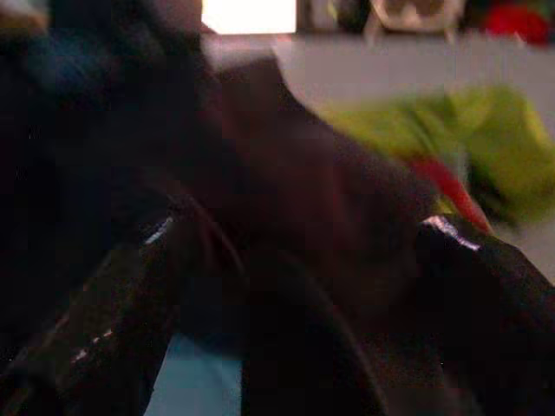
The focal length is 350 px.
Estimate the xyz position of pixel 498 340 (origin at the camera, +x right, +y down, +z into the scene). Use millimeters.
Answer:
(43, 26, 68)

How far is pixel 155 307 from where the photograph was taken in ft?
0.232

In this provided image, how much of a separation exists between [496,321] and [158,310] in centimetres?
6.8

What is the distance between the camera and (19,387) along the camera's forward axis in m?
0.052

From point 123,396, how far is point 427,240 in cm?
7.9

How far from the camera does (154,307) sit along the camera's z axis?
0.231 feet

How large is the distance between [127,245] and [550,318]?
3.09 inches

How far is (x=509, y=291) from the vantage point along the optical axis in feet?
0.217

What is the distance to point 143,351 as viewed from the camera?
0.222 feet

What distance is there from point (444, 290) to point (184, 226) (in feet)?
0.218

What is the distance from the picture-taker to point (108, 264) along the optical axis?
0.220 ft

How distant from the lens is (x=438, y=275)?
0.089m

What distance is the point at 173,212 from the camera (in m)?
0.087

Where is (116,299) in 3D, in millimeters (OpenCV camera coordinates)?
(-28, 17, 61)

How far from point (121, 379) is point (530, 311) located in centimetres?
7.3

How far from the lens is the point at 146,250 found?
0.233 ft

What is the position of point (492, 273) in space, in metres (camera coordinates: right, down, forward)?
(0.044, 0.014, 0.071)
